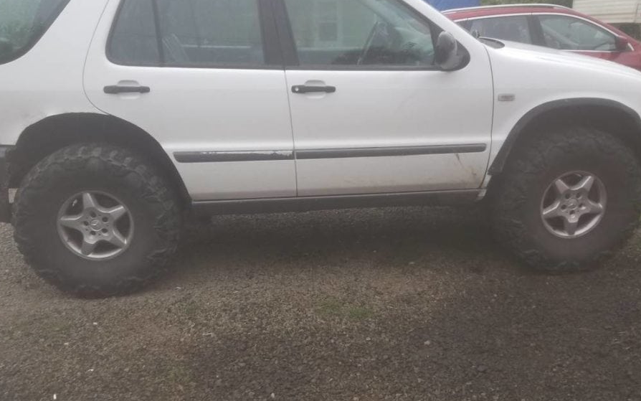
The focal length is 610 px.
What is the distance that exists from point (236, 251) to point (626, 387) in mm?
2685

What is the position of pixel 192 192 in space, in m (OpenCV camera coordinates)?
(-0.78, -0.05, 3.69)

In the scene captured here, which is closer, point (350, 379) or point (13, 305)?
point (350, 379)

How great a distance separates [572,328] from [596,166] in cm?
113

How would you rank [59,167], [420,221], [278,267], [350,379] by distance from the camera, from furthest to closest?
[420,221], [278,267], [59,167], [350,379]

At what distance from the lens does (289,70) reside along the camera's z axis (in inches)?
141

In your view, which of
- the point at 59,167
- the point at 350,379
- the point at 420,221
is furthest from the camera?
the point at 420,221

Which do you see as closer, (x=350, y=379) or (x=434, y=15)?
(x=350, y=379)

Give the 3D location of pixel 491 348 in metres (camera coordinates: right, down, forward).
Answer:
(0.86, 0.74, 3.05)

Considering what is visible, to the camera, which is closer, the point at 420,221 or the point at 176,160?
the point at 176,160

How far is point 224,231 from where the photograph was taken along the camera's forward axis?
16.1ft

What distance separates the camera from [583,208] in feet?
12.7

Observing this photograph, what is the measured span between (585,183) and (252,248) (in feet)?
7.66

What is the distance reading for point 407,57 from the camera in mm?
3691

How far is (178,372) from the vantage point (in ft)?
9.68

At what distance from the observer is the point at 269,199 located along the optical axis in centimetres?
376

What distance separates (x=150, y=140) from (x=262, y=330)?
51.0 inches

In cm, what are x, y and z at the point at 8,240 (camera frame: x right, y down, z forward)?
(-248, 32, 483)

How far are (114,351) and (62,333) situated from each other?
40cm

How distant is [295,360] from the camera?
302 centimetres

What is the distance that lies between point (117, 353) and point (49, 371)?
32 cm

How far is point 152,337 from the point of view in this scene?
129 inches

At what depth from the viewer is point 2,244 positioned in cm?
474
